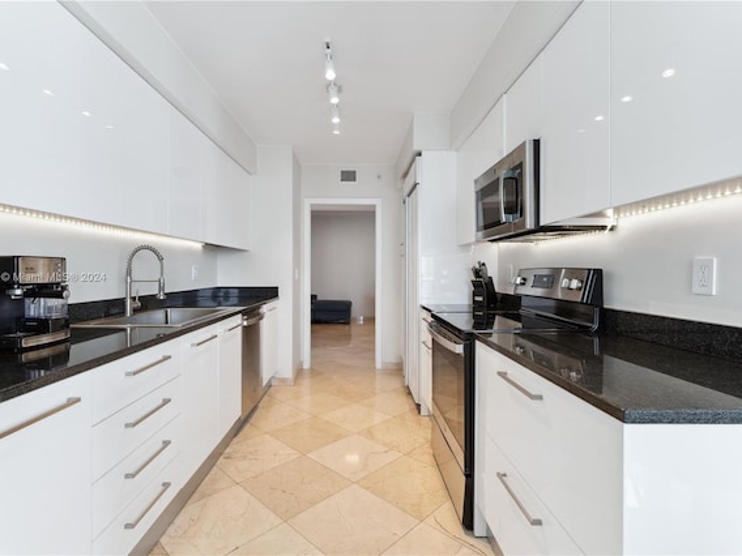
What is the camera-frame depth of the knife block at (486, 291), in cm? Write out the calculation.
Edges: (482, 277), (482, 311)
Actual size parallel to the image plane ~ 24.9 cm
Size in pixels = 311 - 277 = 34 px
Focal length ~ 370 px
Depth = focal length * actual size / size in pixels = 370 * 24.9 / 34 = 271.0 cm
